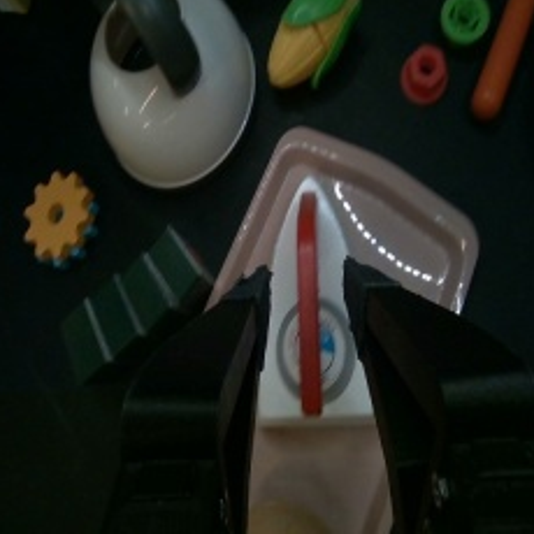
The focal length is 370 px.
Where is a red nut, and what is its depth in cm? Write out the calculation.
Location: (423, 73)
Opposite edges: (400, 75), (446, 75)
Size in pixels = 446 - 400 = 46 px
Physical size ≈ 3.2 cm
Depth = focal length × physical size / size in pixels = 370 × 3.2 / 46 = 25.7 cm
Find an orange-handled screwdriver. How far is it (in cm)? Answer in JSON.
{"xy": [509, 33], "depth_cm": 25.7}
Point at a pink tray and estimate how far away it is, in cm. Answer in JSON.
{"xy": [421, 219], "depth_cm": 24.5}
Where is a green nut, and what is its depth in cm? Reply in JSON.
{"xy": [463, 15], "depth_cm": 26.9}
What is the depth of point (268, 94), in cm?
29.0
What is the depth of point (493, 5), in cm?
27.8
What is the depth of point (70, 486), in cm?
24.5
